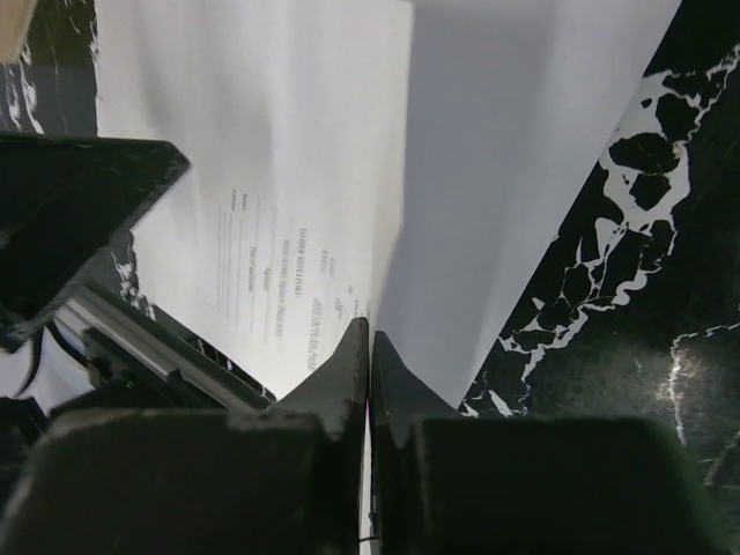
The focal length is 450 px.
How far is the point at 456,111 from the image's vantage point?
6.18 inches

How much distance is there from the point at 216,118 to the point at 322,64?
77 mm

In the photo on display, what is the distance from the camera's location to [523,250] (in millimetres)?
157

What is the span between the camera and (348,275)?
0.210m

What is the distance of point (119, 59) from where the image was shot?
0.269m

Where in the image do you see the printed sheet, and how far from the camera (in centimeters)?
(267, 174), 22.2 centimeters

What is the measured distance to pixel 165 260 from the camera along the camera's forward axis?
1.003ft

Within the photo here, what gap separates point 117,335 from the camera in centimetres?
37.6

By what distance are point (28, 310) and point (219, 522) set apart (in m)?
0.144

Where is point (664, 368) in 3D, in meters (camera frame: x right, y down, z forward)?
(0.091, 0.027, 0.141)

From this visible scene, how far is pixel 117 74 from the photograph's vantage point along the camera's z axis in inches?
10.85

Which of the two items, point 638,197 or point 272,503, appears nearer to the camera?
point 272,503

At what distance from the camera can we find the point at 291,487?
0.033m

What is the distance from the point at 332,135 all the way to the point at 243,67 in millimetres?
61

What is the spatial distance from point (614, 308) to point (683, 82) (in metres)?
0.067

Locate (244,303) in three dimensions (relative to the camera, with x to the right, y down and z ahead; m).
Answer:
(-0.076, 0.012, 0.266)

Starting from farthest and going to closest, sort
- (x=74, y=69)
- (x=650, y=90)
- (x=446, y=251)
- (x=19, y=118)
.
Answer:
(x=19, y=118)
(x=74, y=69)
(x=446, y=251)
(x=650, y=90)

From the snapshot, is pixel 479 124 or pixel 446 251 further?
pixel 446 251
